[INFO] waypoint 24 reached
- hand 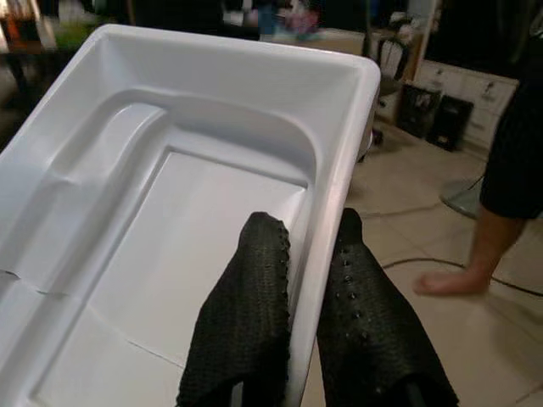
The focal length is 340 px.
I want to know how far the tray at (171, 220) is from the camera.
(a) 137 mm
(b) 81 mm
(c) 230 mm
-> (a)
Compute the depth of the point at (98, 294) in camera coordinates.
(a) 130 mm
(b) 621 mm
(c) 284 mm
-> (a)
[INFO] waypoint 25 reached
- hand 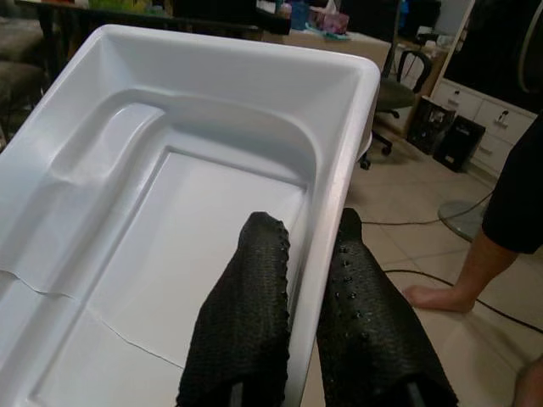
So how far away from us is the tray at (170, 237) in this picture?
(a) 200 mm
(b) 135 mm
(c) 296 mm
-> (b)
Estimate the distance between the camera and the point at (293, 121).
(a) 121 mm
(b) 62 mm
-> (a)
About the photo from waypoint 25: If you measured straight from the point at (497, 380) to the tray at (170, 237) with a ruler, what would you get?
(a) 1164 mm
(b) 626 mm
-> (a)
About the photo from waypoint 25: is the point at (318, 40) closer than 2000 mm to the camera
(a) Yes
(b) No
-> (a)
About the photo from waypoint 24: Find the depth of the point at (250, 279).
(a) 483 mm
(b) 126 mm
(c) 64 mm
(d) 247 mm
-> (c)
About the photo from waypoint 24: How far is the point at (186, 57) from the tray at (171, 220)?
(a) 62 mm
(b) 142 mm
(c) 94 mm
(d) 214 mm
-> (a)
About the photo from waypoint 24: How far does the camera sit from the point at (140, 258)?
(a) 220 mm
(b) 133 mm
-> (b)
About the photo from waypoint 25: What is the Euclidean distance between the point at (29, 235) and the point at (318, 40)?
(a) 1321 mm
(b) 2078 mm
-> (a)
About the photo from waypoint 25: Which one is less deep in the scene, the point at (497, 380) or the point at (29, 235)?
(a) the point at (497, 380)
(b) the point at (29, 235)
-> (b)
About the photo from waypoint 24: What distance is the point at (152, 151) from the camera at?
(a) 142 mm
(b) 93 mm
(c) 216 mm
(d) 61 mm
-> (a)
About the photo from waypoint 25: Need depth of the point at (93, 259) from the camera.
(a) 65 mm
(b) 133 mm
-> (b)
